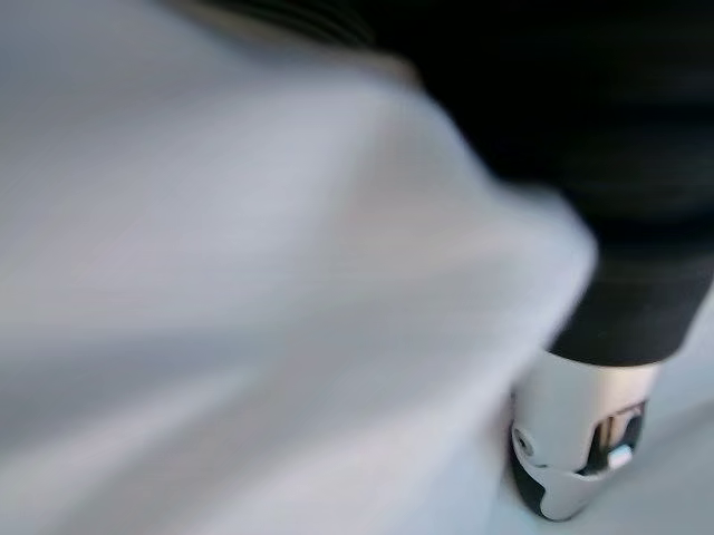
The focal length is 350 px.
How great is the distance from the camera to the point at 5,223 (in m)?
0.10

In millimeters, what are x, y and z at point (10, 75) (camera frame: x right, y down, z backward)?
(-98, -59, -94)

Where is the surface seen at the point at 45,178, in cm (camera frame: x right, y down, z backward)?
(-9.3, -3.2, -10.2)

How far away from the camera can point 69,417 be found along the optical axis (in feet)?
0.39

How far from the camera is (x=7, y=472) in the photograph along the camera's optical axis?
0.365 feet

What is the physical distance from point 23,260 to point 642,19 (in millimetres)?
199

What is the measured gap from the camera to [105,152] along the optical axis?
10.7 cm

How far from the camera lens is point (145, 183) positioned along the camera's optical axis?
0.11 metres

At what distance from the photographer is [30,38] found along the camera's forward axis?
9.4 centimetres

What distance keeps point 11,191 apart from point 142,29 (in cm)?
6.1

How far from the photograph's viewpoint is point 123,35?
10.4 centimetres

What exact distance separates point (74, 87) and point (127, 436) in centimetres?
11.5

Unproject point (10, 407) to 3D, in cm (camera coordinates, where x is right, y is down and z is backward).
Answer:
(-11.1, 3.7, -10.8)

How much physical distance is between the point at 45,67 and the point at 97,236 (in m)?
0.05

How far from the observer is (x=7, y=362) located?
0.11m

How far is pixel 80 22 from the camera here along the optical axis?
0.10 m
